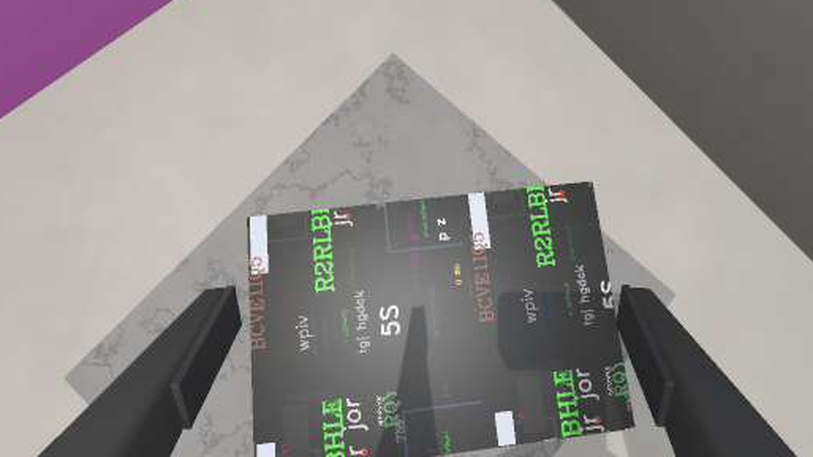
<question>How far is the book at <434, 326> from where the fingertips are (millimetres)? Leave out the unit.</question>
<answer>277</answer>
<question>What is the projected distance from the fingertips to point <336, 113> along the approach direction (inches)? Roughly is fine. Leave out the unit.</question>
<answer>13</answer>
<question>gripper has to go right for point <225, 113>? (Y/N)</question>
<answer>N</answer>
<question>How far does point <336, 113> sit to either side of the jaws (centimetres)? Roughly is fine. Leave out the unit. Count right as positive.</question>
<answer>-9</answer>
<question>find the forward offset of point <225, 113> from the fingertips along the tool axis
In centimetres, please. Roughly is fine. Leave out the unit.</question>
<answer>33</answer>
